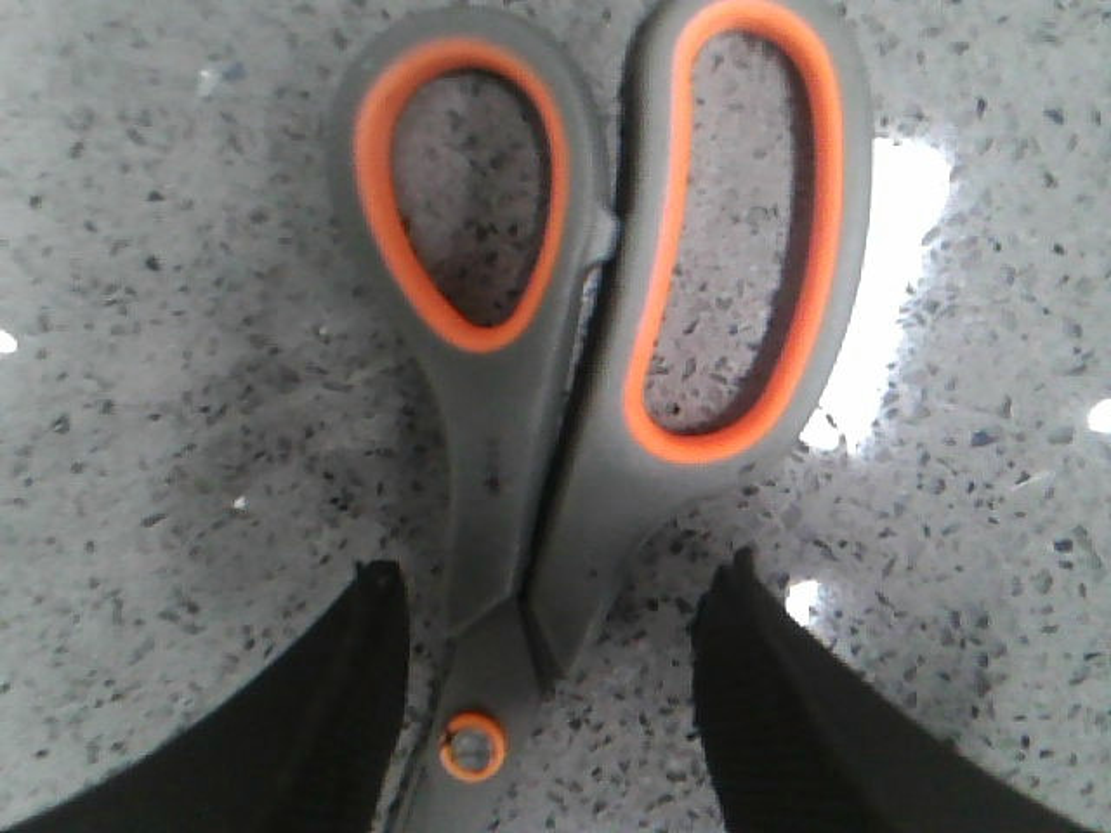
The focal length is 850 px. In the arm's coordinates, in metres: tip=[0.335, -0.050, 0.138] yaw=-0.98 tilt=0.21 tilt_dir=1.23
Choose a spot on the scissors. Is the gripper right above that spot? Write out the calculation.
Scissors: pixel (561, 481)
Where the gripper would land: (565, 575)
Offset right in the picture: about -0.001 m
Offset up in the picture: about 0.015 m
Picture right, in the arm's axes = (cos(yaw), sin(yaw)) = (cos(-0.98), sin(-0.98)) = (0.557, -0.830)
Picture up, in the arm's axes = (-sin(yaw), cos(yaw)) = (0.830, 0.557)
Move = offset right * picture right + offset up * picture up = -0.001 * (0.557, -0.830) + 0.015 * (0.830, 0.557) = (0.012, 0.009) m
New position = tip + move = (0.335, -0.050) + (0.012, 0.009) = (0.347, -0.041) m
Distance to move = sqrt(0.012^2 + 0.009^2) = 0.015 m
Lined up (within 0.02 m)? 0.015 < 0.02, so yes
